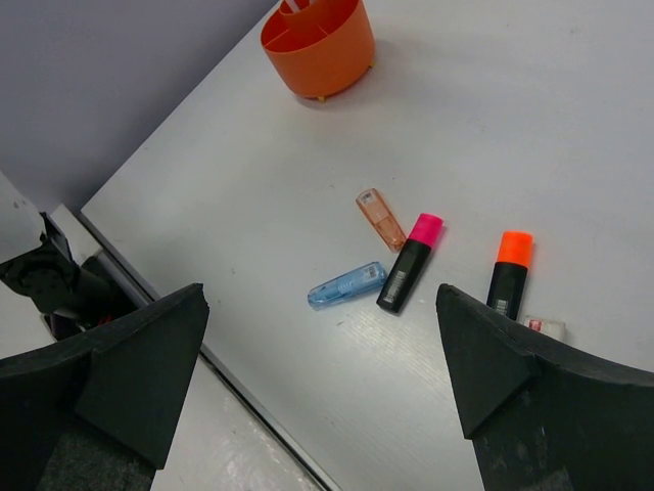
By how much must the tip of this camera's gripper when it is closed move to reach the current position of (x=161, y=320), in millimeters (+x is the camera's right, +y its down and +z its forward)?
(-43, 3, -37)

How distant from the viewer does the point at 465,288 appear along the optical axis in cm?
36.8

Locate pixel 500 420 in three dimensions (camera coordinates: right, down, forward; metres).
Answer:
(0.038, 0.041, 0.092)

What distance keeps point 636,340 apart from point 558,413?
11.85 inches

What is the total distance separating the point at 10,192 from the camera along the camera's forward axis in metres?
0.397

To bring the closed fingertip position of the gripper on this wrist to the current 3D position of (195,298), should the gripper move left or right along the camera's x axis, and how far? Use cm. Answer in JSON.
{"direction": "left", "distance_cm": 4.3}

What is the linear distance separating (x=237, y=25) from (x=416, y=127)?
1.786ft

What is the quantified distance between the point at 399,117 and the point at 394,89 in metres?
0.055

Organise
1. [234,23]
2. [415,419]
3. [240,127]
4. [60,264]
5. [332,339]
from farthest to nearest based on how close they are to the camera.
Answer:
[234,23] → [240,127] → [60,264] → [332,339] → [415,419]

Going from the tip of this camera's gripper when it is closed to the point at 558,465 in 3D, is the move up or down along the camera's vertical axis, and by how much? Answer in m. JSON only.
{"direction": "down", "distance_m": 0.020}

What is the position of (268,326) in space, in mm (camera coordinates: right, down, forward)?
(-73, 90, 431)

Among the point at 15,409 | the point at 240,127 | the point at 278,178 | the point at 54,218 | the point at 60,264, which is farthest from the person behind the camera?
the point at 54,218

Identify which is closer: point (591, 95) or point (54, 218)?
point (591, 95)

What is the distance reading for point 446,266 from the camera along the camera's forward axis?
387 millimetres

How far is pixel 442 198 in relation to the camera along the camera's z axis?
1.393 ft

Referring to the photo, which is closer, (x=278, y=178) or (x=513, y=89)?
(x=513, y=89)

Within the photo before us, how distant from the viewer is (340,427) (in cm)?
35.1

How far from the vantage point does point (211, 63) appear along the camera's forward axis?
2.670 feet

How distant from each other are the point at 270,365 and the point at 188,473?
0.124 meters

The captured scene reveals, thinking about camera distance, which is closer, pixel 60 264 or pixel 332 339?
pixel 332 339

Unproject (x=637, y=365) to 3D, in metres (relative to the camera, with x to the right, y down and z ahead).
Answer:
(0.221, 0.090, 0.290)

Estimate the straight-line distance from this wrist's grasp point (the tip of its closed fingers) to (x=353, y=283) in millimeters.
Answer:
254

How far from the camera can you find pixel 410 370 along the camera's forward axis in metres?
0.352

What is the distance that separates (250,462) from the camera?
1.189 ft

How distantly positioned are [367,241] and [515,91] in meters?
0.246

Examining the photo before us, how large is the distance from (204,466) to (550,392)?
0.394m

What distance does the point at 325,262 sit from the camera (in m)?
0.444
